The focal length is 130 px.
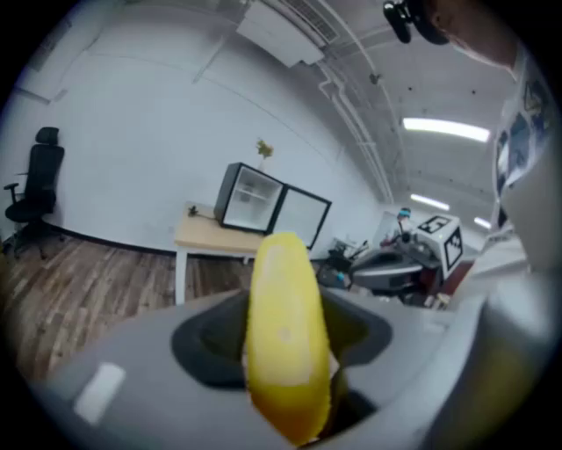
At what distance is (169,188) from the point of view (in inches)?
44.03

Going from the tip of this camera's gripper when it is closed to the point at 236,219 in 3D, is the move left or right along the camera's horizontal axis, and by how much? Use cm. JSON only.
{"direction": "left", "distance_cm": 39.8}

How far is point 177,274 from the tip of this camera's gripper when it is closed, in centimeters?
81.8

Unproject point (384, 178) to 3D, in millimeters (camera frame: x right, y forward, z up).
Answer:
(2833, 3088, 1319)

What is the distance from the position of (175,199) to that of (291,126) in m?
1.802

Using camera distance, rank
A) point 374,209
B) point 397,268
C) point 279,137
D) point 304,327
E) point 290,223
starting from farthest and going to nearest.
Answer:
point 374,209, point 279,137, point 290,223, point 397,268, point 304,327

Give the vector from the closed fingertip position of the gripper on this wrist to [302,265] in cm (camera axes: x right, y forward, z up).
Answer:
(0.9, 0.1, 1.9)

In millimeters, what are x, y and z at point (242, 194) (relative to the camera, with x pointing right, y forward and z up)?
(-354, 1118, 273)

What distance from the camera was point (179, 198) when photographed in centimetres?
121.2

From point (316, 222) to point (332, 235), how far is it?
7.947ft

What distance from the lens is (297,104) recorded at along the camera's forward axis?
5.176ft

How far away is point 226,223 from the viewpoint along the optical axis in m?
0.914

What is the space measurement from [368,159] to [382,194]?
2698 millimetres

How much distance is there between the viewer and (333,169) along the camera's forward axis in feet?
8.270

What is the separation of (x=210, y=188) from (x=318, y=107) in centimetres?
219.4

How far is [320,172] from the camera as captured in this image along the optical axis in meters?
2.332

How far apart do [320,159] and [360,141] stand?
909 millimetres

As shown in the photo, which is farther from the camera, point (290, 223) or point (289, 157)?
point (289, 157)

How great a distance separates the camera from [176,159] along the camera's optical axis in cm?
105.7

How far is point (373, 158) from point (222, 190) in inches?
128.44

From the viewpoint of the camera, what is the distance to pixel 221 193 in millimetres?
998

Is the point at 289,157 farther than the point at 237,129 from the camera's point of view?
Yes

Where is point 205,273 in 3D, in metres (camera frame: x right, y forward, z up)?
(-0.936, 1.426, -0.583)

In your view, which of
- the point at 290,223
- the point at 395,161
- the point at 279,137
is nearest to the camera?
the point at 290,223

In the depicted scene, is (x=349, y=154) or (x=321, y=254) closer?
(x=349, y=154)

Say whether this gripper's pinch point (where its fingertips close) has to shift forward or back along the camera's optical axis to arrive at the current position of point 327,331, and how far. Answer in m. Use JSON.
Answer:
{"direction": "back", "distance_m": 0.023}

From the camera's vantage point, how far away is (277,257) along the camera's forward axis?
0.114m
